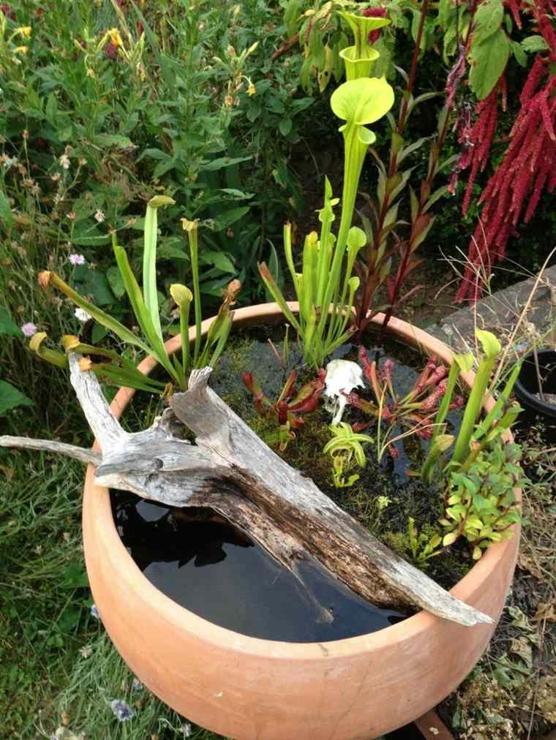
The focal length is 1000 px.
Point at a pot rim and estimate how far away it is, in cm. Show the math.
Position in the image: (274, 645)
Endpoints: (103, 527), (514, 545)
Size in pixels = √((514 - 103)² + (545 - 527)²) = 411 px
Physical size ≈ 47.3 cm
Distance = focal length × physical size / size in pixels = 1000 × 47.3 / 411 = 115.1 cm
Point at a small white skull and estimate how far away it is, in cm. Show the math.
Position in the image: (340, 383)
Endpoints: (332, 423), (347, 360)
Size in pixels = √((347 - 332)² + (423 - 360)²) = 65 px
Physical size ≈ 8.9 cm
Distance = focal length × physical size / size in pixels = 1000 × 8.9 / 65 = 136.9 cm
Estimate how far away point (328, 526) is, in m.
1.186
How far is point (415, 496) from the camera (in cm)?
131.1
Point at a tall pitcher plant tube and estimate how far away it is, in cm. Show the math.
Position in the image: (328, 248)
Endpoints: (306, 360), (368, 80)
Size in pixels = √((368 - 306)² + (360 - 80)²) = 287 px
Physical size ≈ 38.1 cm
Distance = focal length × physical size / size in pixels = 1000 × 38.1 / 287 = 132.8 cm
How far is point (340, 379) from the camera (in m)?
1.355
